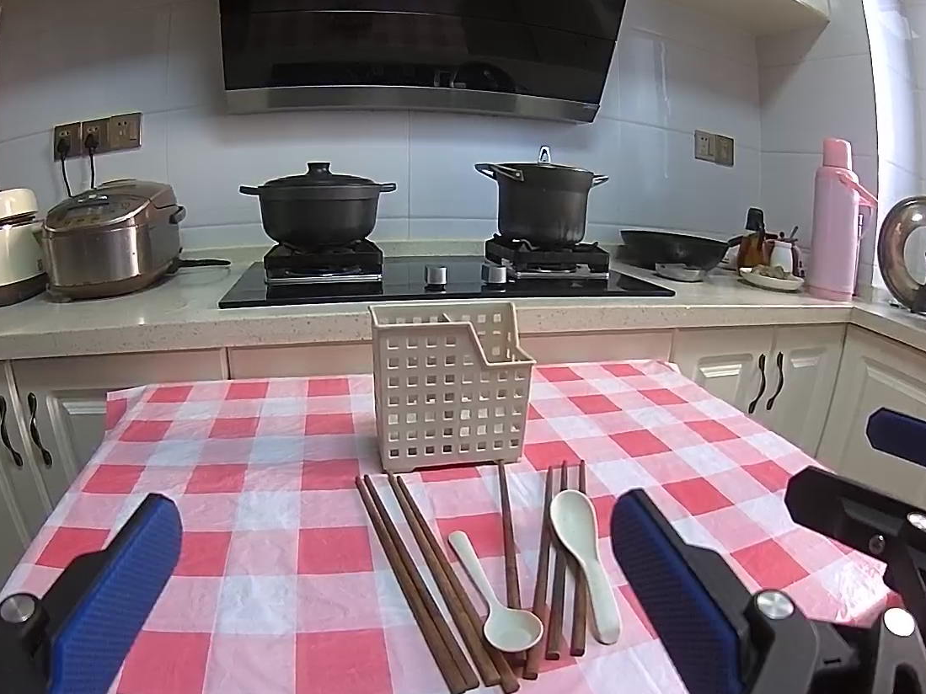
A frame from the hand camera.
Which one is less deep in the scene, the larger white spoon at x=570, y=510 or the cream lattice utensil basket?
The larger white spoon is closer.

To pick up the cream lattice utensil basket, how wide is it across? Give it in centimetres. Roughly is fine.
I'd say 14 centimeters.

